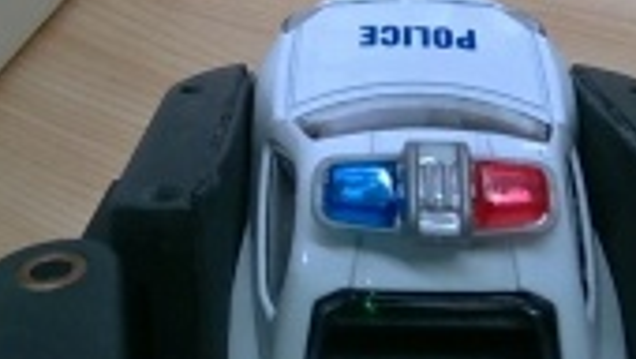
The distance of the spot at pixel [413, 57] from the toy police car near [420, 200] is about 1.7 centimeters.
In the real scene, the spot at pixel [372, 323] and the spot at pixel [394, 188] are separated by 1.3 centimeters, point to point.
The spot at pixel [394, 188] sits 7.7 centimeters from the camera.
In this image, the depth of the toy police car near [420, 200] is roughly 7.5 centimeters.
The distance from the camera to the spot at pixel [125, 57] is 24.2 centimeters.
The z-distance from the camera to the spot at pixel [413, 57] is 8.4 centimeters.
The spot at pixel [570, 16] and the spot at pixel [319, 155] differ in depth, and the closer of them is the spot at pixel [319, 155].
